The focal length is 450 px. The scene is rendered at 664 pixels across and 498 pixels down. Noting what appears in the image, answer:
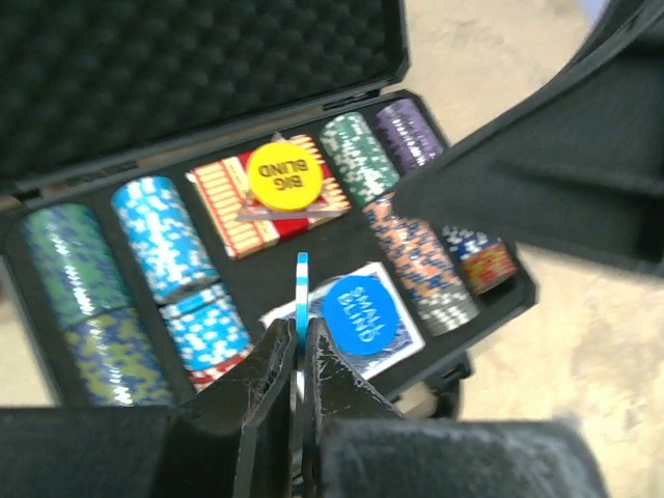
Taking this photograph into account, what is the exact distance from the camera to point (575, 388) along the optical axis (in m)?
0.397

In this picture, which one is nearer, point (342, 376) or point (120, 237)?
point (342, 376)

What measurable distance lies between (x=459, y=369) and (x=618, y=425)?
19.8 centimetres

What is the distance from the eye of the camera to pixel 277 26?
333mm

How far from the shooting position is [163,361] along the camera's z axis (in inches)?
9.99

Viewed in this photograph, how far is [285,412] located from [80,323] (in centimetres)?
19.6

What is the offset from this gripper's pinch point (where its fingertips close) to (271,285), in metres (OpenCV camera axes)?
(-0.030, -0.003, 0.140)

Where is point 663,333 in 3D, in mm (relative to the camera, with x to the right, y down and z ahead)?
(336, 86, 451)

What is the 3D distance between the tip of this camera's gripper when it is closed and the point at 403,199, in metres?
0.054

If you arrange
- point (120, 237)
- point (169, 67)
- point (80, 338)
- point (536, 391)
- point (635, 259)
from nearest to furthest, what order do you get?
point (635, 259)
point (80, 338)
point (120, 237)
point (169, 67)
point (536, 391)

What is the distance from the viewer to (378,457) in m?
0.031

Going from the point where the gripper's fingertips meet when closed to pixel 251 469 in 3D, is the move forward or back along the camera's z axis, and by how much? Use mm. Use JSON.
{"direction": "back", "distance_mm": 98}

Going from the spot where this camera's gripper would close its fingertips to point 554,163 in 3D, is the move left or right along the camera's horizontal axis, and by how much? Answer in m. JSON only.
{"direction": "right", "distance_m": 0.075}

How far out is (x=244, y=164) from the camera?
30.3 centimetres

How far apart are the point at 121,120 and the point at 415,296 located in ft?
0.756

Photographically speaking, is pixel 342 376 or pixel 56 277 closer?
pixel 342 376

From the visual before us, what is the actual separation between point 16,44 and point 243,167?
0.478ft

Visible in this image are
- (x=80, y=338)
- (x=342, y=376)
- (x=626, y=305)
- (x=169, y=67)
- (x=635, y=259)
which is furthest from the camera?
(x=626, y=305)

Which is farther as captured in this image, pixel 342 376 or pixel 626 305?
pixel 626 305

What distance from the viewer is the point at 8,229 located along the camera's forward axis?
0.250 metres

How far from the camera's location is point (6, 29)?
0.249 metres

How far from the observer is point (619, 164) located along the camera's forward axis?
12.5 cm

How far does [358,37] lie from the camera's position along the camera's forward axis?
37.1cm

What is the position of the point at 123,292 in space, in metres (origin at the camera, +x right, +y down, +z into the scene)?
(-0.120, 0.025, 0.253)

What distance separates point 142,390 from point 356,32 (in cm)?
31.2

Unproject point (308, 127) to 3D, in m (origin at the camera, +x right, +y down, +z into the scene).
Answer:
(-0.018, -0.093, 0.340)
